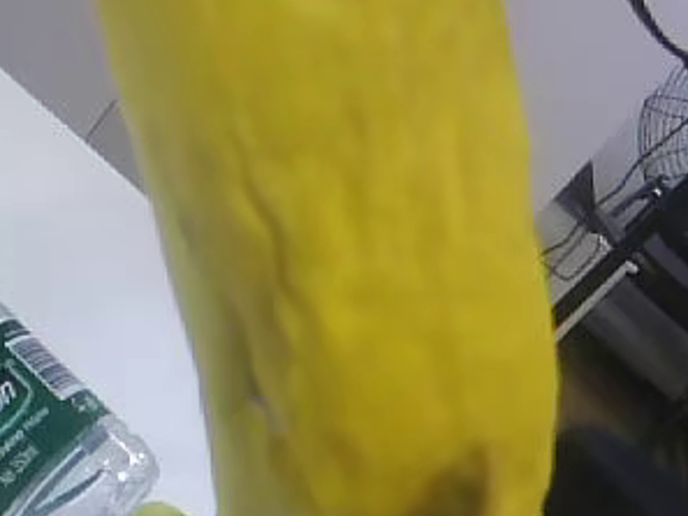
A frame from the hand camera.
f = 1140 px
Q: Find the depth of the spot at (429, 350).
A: About 10.6cm.
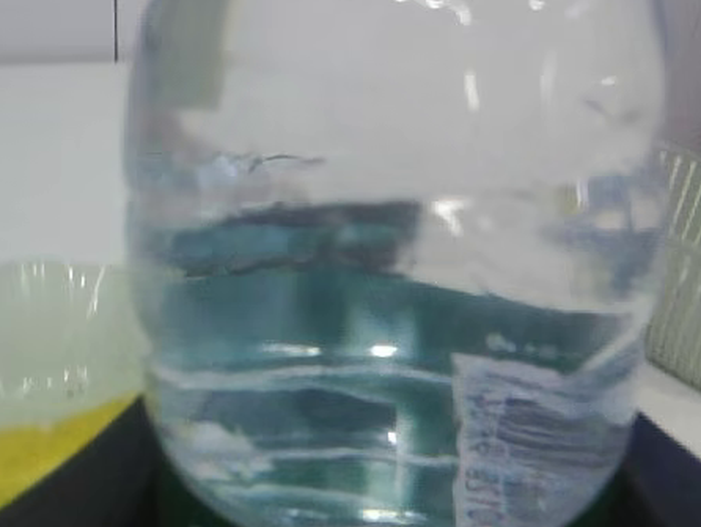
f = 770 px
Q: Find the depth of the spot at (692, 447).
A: About 41.7cm.
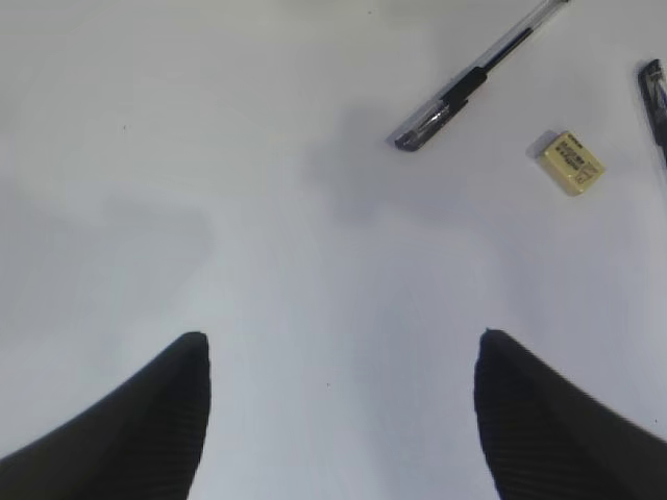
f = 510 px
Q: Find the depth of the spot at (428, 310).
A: About 28.4cm.
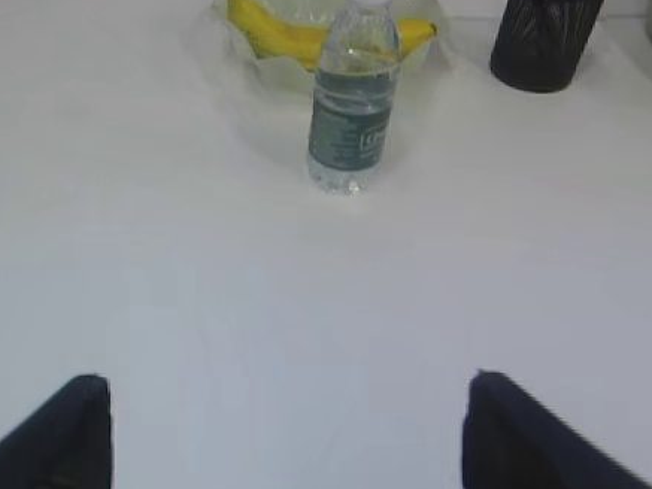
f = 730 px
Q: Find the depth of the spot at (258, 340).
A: About 47.8cm.
